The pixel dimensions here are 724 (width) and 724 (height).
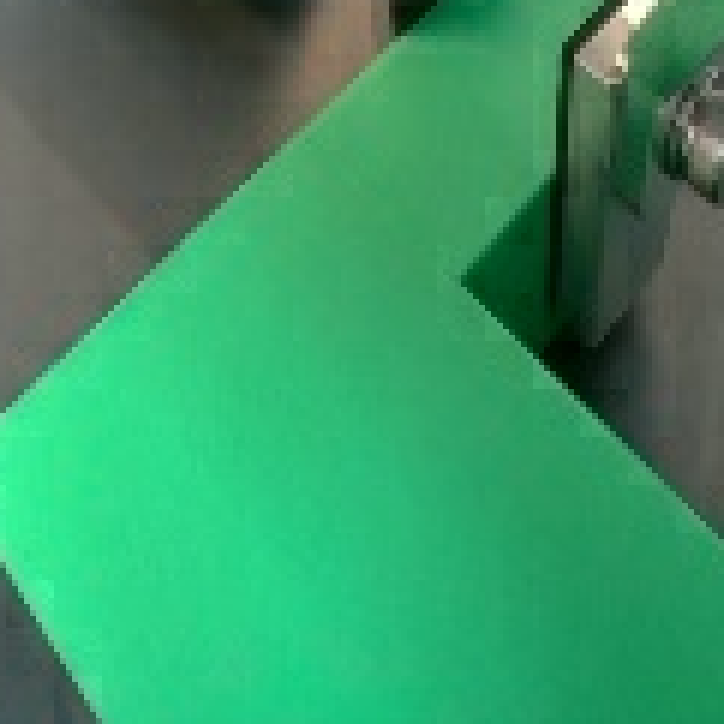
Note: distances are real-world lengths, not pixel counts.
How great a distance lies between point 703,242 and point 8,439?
0.356 ft

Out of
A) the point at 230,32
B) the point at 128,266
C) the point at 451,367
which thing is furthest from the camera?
the point at 230,32

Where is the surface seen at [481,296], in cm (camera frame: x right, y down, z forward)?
(1.6, -0.7, 12.3)

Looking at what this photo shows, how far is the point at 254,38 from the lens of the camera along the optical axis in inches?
7.41

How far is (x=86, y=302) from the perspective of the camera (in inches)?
6.47

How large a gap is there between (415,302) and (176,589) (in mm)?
38

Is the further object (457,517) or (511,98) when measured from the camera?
(511,98)

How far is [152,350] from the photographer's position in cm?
11.9

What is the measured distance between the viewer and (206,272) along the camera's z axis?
0.123m

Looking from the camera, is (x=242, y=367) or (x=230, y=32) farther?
(x=230, y=32)

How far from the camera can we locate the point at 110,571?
10.6 cm

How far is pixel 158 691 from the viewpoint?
0.100 metres

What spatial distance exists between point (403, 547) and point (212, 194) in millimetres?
85

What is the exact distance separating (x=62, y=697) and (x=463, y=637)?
6.6 centimetres

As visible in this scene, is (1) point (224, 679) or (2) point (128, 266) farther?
(2) point (128, 266)

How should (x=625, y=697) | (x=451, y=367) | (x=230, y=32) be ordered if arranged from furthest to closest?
(x=230, y=32) → (x=451, y=367) → (x=625, y=697)

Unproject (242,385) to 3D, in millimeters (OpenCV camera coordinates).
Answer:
(-14, 2, 115)

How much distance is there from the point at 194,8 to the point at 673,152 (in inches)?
4.54

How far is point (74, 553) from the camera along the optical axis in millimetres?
108

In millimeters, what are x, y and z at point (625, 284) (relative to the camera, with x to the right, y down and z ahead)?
(38, -8, 132)

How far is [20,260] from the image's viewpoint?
17.1 cm

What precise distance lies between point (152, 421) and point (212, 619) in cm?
2.1

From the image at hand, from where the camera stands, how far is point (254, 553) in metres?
0.105
